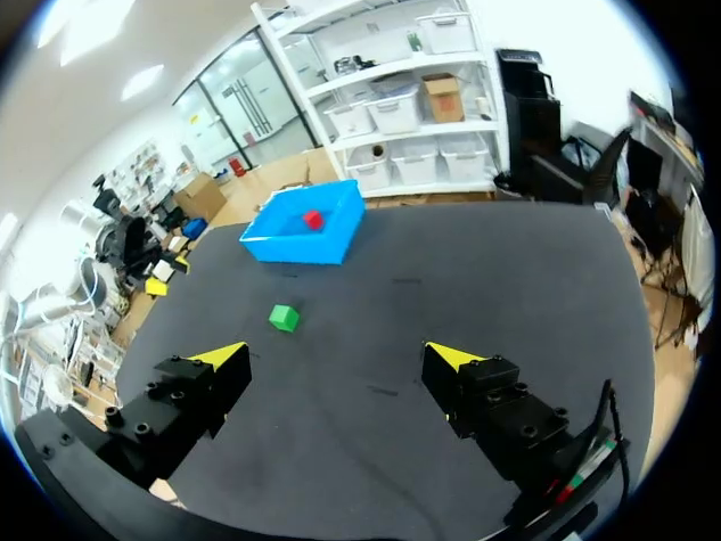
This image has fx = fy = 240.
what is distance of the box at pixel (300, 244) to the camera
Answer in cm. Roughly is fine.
Around 40 cm.
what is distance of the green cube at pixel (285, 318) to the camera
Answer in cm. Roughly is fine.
Around 34 cm.
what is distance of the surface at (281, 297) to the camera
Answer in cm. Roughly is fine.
Around 41 cm.
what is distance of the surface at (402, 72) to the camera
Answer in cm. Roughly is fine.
Around 110 cm.
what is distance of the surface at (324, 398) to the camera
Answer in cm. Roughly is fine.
Around 27 cm.
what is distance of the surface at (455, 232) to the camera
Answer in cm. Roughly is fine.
Around 38 cm.
